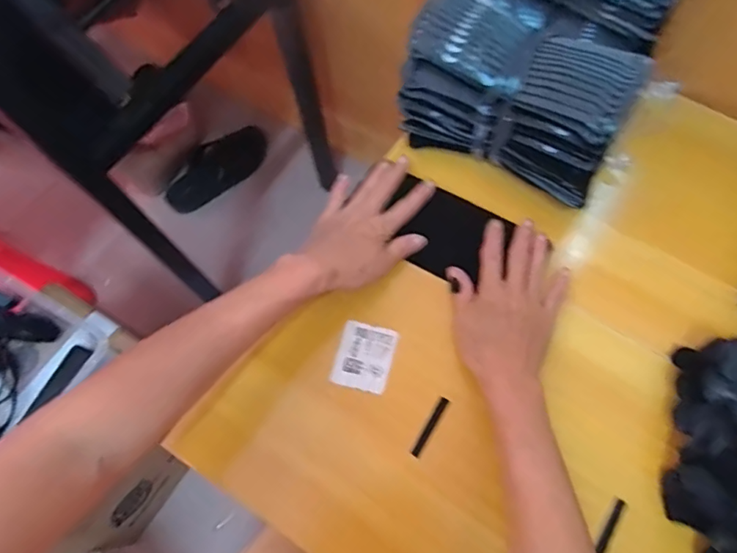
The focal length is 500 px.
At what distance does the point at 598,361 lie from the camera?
1.580 feet

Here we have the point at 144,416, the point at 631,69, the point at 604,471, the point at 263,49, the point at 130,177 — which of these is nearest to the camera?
the point at 144,416

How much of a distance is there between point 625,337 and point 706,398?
0.109 metres

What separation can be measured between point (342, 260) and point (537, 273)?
0.181 m

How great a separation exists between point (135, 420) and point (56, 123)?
0.708 meters

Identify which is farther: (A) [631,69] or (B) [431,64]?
(B) [431,64]

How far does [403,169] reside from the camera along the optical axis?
0.501 m

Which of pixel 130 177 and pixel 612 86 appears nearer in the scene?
pixel 612 86

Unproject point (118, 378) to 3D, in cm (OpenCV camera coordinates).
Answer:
(-15.9, 6.5, 33.5)

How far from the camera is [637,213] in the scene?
0.511 meters

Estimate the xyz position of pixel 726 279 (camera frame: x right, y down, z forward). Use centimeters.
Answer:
(35.2, 0.3, 46.2)

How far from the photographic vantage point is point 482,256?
46.5 cm

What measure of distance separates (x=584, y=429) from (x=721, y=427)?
0.136 m

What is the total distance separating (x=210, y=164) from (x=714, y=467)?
1056mm

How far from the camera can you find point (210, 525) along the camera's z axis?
857 mm

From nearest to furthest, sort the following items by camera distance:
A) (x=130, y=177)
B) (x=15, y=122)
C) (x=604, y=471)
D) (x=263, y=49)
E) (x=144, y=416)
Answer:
(x=144, y=416) → (x=604, y=471) → (x=15, y=122) → (x=130, y=177) → (x=263, y=49)

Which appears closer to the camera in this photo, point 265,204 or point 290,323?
point 290,323

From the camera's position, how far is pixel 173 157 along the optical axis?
3.878ft

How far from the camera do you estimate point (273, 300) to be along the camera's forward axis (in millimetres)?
400

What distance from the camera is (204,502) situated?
879 millimetres

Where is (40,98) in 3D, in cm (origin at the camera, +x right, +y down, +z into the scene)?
(-48.6, -26.6, 78.9)

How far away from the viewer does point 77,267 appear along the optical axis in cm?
105.6

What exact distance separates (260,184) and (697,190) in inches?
35.31
